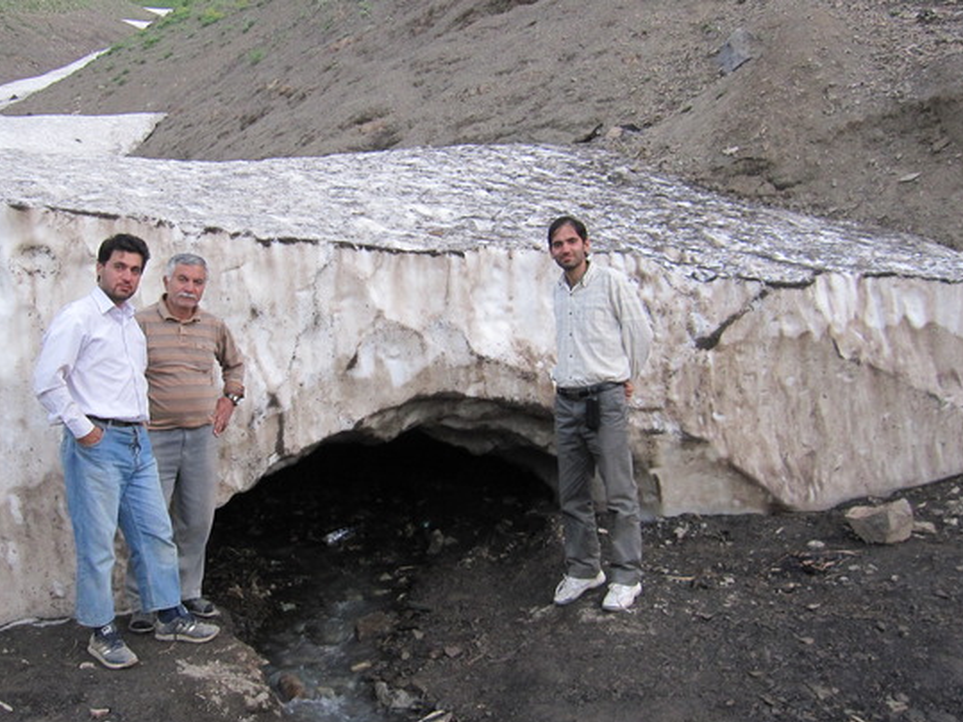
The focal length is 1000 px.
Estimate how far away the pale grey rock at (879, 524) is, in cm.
476.6
